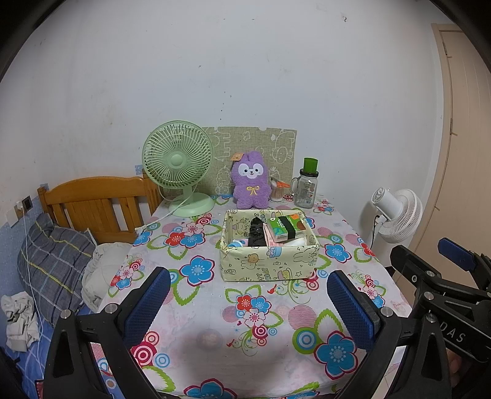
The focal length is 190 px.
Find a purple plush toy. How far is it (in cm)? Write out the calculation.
Position in the image: (249, 172)
Edges: (234, 182), (269, 178)
Span in the image = √((269 − 234)² + (182 − 178)²) = 35 px
Real span ≈ 12.9 cm
Depth = focal length × real span ÷ span in the image = 190 × 12.9 ÷ 35 = 70.0 cm
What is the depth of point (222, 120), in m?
0.654
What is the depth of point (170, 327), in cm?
28.1
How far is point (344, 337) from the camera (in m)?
0.260
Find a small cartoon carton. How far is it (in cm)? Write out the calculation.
Position in the image: (242, 263)
Edges: (219, 245), (319, 245)
Span in the image = 319 − 219 = 100 px
Real span ≈ 19.6 cm
Depth = focal length × real span ÷ span in the image = 190 × 19.6 ÷ 100 = 37.2 cm
